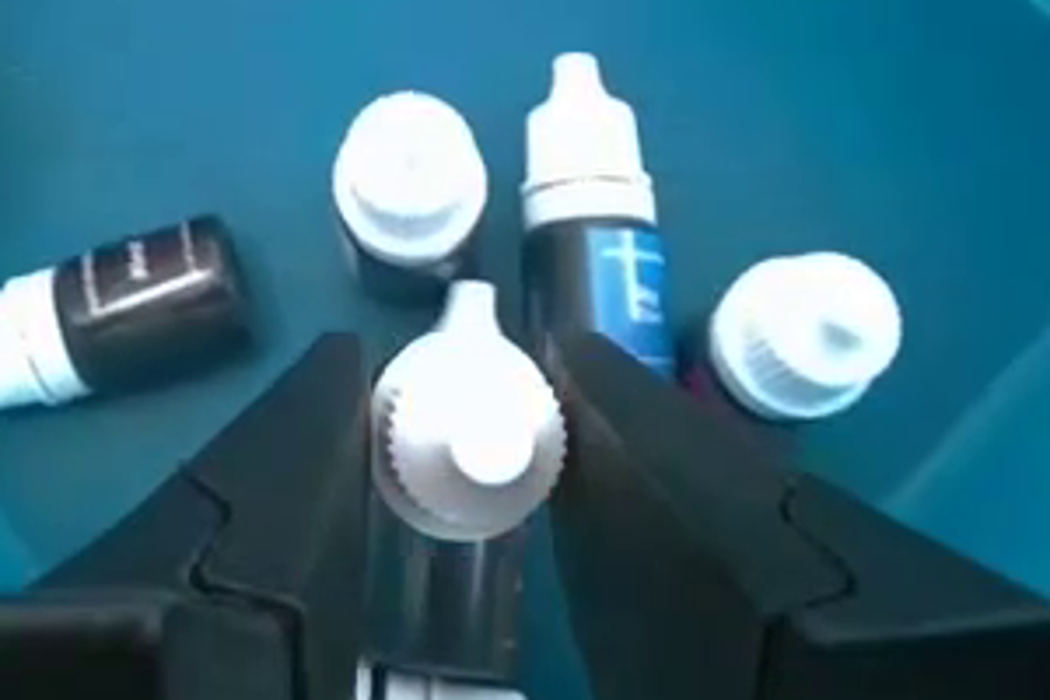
If a sheet slid horizontally across the camera's lens and covered the white cap located at <803, 330> before the dark bottle located at <120, 320>, which side did it come in from, left or right?
=> Right.
Which side, left or right, should the arm veer to avoid clipping the dark bottle located at <120, 320>?
=> Right.
